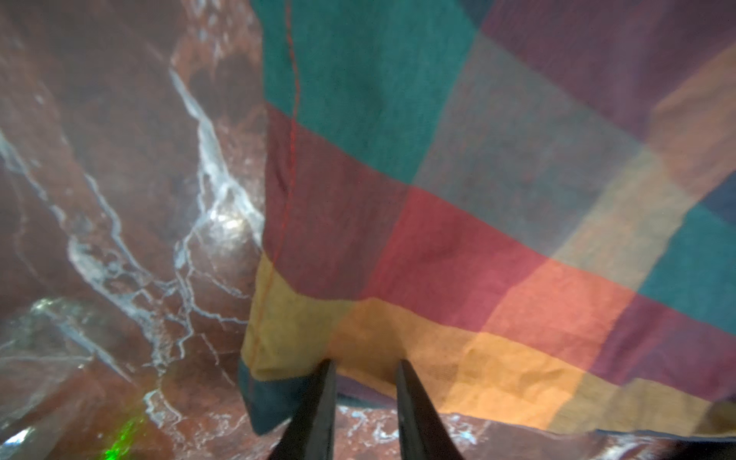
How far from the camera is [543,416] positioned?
0.404 feet

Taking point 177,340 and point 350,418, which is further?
point 350,418

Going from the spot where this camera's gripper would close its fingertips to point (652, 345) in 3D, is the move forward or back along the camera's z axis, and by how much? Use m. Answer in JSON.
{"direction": "forward", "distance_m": 0.018}

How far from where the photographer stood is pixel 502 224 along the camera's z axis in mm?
81

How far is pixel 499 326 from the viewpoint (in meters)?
0.098

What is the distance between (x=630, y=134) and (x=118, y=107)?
0.134 m

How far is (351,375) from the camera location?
0.317ft

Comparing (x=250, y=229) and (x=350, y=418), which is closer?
(x=250, y=229)

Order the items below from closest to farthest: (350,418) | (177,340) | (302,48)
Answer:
(302,48) < (177,340) < (350,418)

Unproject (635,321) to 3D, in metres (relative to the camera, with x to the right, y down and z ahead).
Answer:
(0.108, 0.035, 0.103)

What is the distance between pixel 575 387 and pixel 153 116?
0.182m

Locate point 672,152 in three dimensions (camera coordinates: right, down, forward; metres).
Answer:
(0.092, -0.022, 0.077)

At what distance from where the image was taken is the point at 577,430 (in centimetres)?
13.5

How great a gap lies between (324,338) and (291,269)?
1.08 inches

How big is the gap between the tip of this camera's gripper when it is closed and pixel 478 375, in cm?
4.8

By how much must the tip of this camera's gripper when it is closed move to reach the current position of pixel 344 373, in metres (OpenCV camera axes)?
(-0.008, -0.001, 0.002)

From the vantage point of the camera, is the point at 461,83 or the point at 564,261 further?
the point at 564,261

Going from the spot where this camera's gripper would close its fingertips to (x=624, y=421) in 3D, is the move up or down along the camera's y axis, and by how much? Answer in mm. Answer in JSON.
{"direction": "down", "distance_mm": 46}

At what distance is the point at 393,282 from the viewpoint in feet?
0.286

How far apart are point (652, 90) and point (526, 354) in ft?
0.298

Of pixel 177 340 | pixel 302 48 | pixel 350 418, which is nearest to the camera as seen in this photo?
pixel 302 48

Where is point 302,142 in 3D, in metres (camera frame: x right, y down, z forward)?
(-0.017, -0.021, 0.068)

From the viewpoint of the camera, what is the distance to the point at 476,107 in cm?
6.7

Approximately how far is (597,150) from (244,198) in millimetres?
101

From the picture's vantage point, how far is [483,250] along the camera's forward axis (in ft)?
0.277

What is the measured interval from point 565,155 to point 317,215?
0.238ft

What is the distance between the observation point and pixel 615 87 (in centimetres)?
6.9
